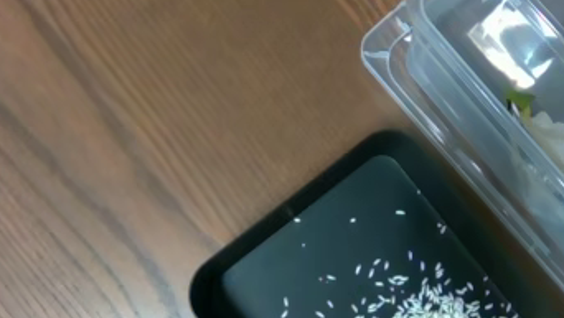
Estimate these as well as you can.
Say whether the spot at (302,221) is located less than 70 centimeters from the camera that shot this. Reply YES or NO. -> YES
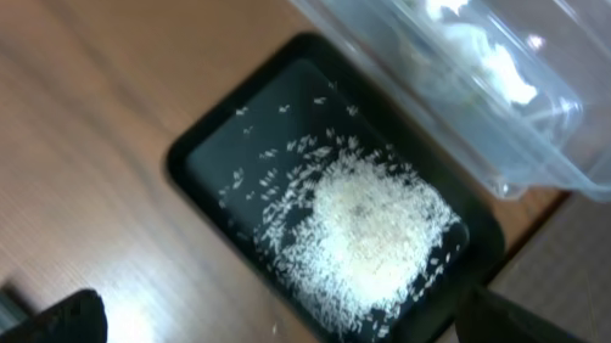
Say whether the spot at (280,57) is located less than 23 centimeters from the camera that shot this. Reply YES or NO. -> NO
